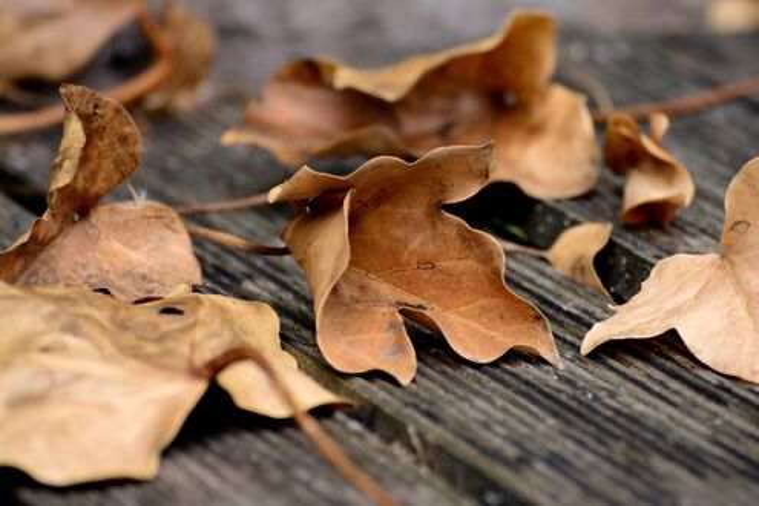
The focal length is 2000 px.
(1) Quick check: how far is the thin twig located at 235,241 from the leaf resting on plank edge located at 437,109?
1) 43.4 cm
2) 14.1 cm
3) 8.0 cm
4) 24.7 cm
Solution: 3)
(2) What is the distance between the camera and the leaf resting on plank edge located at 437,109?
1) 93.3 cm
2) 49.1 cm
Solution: 2)
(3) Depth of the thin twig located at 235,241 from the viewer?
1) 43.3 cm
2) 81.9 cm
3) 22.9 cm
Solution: 1)
